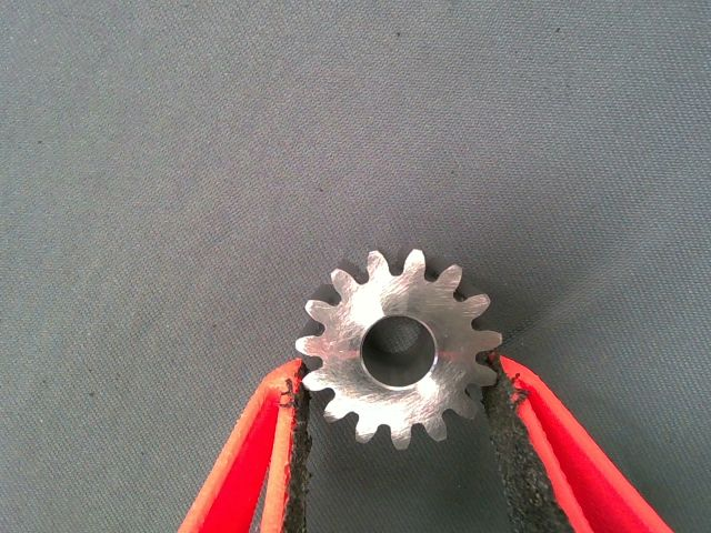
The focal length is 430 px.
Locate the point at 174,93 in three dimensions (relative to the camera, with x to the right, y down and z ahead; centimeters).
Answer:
(-4.6, -4.5, 10.5)

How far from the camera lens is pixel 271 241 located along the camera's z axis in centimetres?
10.9

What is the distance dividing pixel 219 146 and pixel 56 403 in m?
0.082

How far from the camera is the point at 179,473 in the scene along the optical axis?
115 mm

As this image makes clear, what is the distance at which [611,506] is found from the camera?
0.205 ft

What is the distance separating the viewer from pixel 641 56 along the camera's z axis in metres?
0.104

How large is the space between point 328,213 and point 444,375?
0.161 ft

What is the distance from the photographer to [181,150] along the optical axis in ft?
0.351

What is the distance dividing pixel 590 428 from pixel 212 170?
11.9cm

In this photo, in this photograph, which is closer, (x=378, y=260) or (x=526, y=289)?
(x=378, y=260)

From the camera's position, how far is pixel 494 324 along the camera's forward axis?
111mm

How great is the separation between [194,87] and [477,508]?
0.132 m

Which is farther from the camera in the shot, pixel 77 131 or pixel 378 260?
pixel 77 131

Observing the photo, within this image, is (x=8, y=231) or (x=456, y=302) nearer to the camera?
(x=456, y=302)

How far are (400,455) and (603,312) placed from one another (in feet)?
0.214

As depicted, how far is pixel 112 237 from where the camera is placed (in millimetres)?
110

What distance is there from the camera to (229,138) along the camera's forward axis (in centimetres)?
10.7

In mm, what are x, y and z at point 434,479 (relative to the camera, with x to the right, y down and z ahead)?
(21, 55, 115)

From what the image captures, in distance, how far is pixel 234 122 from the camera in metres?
0.106

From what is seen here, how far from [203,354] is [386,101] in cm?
8.0

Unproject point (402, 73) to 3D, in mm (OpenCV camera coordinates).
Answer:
(11, -49, 105)
